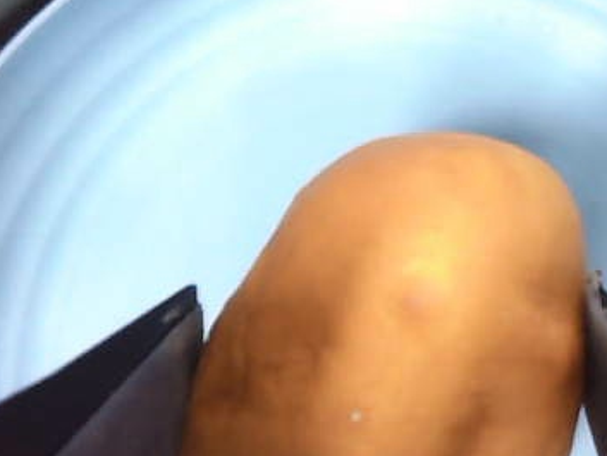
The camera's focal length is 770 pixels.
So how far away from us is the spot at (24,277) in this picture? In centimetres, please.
17.7 centimetres.
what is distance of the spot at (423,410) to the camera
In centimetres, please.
9.6 centimetres.
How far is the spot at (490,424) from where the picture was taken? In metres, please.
0.100 metres.
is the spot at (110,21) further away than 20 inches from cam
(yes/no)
No.
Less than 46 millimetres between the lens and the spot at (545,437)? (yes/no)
No.
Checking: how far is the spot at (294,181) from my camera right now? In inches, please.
6.7 inches.
